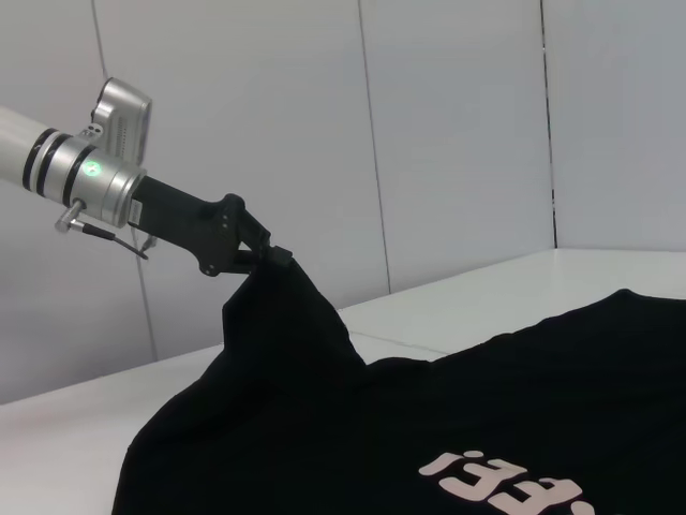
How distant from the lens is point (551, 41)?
118.0cm

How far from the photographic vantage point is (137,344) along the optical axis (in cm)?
85.3

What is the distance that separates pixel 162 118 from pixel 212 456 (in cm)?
50.0

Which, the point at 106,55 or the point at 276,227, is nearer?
the point at 106,55

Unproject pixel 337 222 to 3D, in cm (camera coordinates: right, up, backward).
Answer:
(-2.0, 5.6, -100.0)

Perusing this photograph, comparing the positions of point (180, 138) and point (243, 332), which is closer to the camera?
point (243, 332)

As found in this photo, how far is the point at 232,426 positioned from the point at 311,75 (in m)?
0.581

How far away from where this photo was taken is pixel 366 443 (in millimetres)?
493

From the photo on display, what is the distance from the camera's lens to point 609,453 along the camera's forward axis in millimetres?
435

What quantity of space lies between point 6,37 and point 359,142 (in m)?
0.488

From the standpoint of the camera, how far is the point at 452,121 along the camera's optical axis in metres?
1.103

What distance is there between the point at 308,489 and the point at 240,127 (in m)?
0.588

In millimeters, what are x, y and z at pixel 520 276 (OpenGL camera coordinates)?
(279, -28, -1064)

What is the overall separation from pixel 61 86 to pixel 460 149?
2.073 ft

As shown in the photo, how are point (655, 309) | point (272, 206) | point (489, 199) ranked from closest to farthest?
point (655, 309) → point (272, 206) → point (489, 199)

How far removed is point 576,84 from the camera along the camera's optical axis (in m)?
1.159

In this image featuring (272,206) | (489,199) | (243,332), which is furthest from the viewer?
(489,199)

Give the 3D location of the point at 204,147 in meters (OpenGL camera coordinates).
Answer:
(-0.196, 0.150, -0.875)

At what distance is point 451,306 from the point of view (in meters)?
0.913

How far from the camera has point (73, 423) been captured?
24.62 inches

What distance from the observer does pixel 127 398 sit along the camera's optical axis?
0.682 metres

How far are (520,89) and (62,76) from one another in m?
0.766
